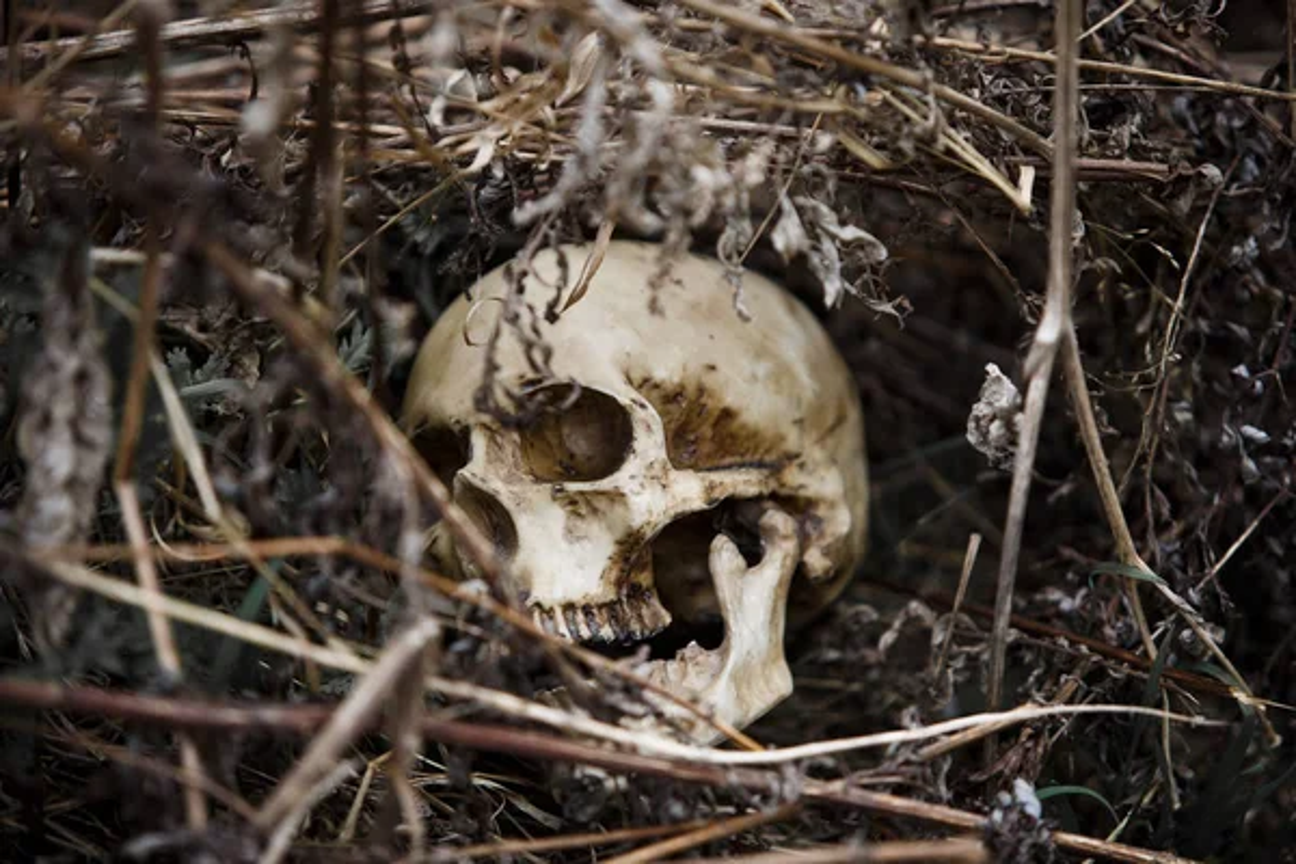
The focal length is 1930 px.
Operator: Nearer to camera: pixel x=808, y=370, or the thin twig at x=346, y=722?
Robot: thin twig at x=346, y=722
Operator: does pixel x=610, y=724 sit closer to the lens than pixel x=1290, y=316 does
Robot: Yes
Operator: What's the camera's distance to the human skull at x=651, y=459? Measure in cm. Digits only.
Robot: 73.3
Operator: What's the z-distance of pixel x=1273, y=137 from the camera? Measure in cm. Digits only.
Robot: 78.5
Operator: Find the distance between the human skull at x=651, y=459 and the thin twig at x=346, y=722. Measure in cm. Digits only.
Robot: 21.7
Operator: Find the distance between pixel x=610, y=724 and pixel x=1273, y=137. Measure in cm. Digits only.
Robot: 38.1
